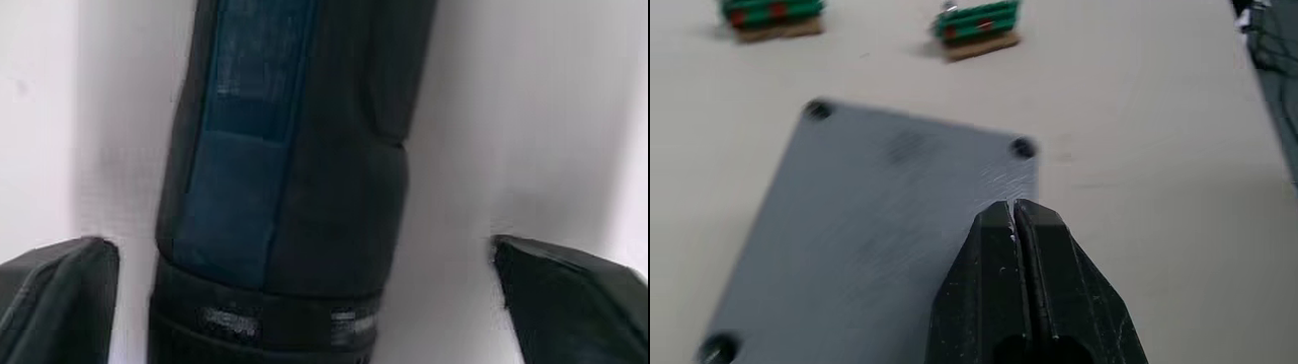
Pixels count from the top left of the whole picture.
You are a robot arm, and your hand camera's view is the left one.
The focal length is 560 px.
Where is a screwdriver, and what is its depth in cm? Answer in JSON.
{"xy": [292, 146], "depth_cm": 7.8}
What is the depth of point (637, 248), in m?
0.10
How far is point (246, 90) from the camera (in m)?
0.08
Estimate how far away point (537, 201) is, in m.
0.10
